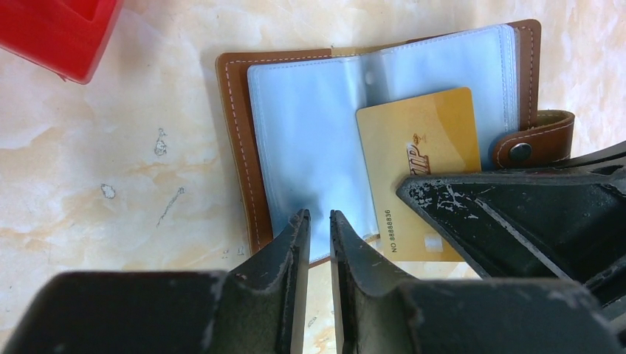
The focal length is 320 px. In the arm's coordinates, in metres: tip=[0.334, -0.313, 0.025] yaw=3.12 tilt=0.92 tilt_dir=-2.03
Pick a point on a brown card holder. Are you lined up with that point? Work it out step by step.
Brown card holder: pixel (235, 147)
Going straight down, the gripper lands at: (307, 214)
Offset right in the image ≈ -0.037 m
Offset up in the image ≈ 0.032 m
Image right, in the arm's axes = (cos(yaw), sin(yaw)) = (cos(3.12), sin(3.12)) = (-1.000, 0.022)
Image up, in the arm's axes = (-sin(yaw), cos(yaw)) = (-0.022, -1.000)
Move = offset right × image right + offset up × image up = -0.037 × (-1.000, 0.022) + 0.032 × (-0.022, -1.000) = (0.036, -0.033) m
Target = tip + move = (0.334, -0.313) + (0.036, -0.033) = (0.370, -0.346) m
Distance to move = √(0.036² + (-0.033)²) = 0.049 m
Lined up (within 0.02 m)? 0.049 ≥ 0.02, so no
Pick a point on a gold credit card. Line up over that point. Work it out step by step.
Gold credit card: pixel (418, 155)
Going straight down, the gripper lands at: (307, 214)
Offset right in the image ≈ 0.047 m
Offset up in the image ≈ 0.029 m
Image right, in the arm's axes = (cos(yaw), sin(yaw)) = (cos(3.12), sin(3.12)) = (-1.000, 0.022)
Image up, in the arm's axes = (-sin(yaw), cos(yaw)) = (-0.022, -1.000)
Move = offset right × image right + offset up × image up = 0.047 × (-1.000, 0.022) + 0.029 × (-0.022, -1.000) = (-0.048, -0.028) m
Target = tip + move = (0.334, -0.313) + (-0.048, -0.028) = (0.286, -0.341) m
Distance to move = √((-0.048)² + (-0.028)²) = 0.056 m
Lined up before the move (within 0.02 m)? 0.056 ≥ 0.02, so no
